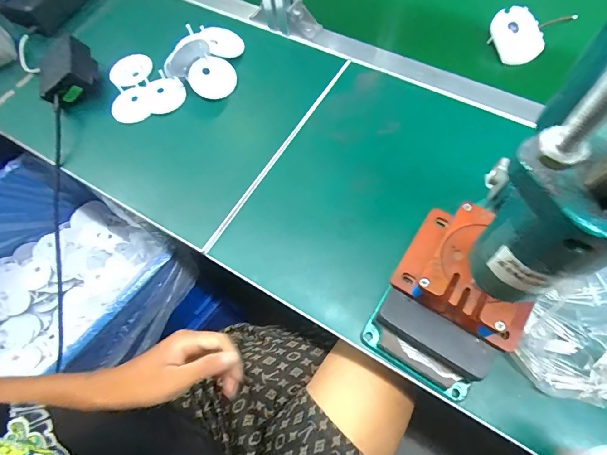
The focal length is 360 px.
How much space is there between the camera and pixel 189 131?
567 mm

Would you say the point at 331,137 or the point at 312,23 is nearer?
the point at 331,137

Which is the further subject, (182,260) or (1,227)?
(1,227)

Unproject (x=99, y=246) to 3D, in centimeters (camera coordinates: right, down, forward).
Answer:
(-45.0, 4.2, 82.4)

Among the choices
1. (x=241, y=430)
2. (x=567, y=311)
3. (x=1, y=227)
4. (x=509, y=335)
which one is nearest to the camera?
(x=509, y=335)

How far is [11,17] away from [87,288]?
1.672 feet

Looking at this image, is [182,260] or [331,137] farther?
[182,260]

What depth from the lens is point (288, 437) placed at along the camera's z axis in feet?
1.42

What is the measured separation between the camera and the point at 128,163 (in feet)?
2.02

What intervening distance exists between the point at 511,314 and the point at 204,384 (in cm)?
38.3

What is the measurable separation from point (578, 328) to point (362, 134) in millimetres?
330

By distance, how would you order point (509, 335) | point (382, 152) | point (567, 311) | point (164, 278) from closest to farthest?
point (509, 335) < point (567, 311) < point (382, 152) < point (164, 278)

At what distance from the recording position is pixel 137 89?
1.716ft

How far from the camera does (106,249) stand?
0.82 m

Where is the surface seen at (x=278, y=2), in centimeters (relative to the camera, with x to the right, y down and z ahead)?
(-3.4, -32.2, 51.6)

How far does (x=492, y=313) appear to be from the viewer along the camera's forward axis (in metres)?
0.26

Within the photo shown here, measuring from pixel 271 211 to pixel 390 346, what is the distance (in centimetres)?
21.7

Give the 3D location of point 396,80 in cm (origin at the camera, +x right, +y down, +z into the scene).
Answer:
(13.2, -20.5, 49.8)

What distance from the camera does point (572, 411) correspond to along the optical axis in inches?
12.64

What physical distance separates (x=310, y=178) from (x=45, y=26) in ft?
1.56

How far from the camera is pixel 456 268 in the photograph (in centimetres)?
28.1

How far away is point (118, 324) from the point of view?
1.928ft

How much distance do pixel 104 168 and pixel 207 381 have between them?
0.39 meters
